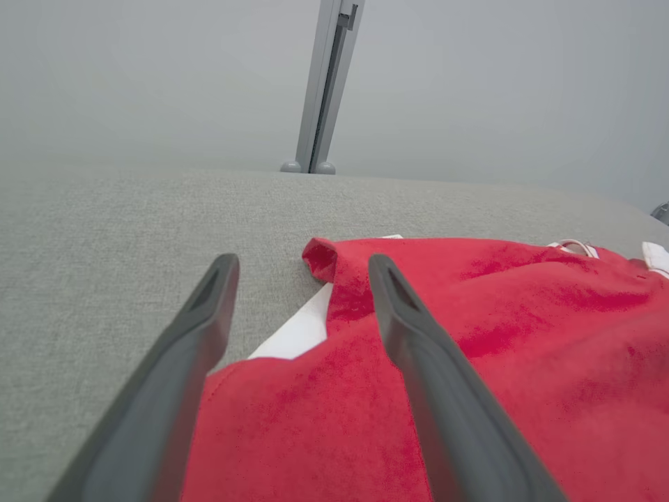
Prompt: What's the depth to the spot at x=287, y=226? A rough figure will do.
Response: 10 in

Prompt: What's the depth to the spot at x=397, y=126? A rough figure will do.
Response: 25 in

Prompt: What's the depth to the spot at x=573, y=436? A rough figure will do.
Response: 6 in

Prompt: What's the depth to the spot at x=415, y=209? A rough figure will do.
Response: 13 in

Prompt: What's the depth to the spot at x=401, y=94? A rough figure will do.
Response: 24 in

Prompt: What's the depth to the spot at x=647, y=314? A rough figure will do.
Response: 9 in

